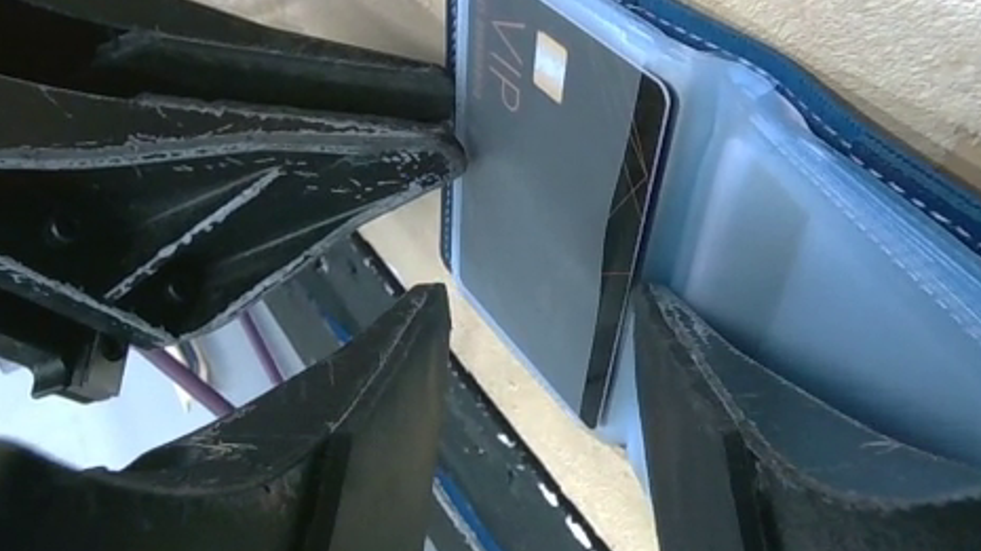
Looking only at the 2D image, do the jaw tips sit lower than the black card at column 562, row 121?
Yes.
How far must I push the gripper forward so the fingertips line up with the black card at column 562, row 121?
Around 22 mm to go.
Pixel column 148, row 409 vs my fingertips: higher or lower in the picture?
In the picture, pixel column 148, row 409 appears lower than the fingertips.
